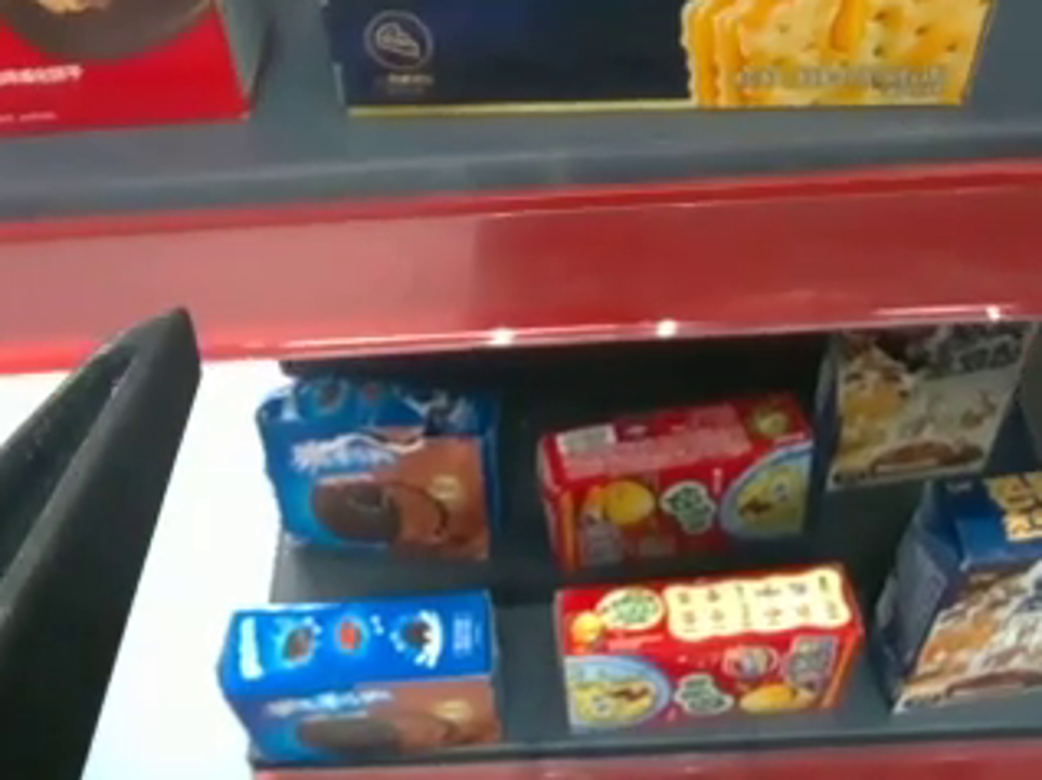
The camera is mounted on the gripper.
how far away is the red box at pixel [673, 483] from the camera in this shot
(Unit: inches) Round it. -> 24
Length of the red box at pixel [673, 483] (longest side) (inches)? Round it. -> 6
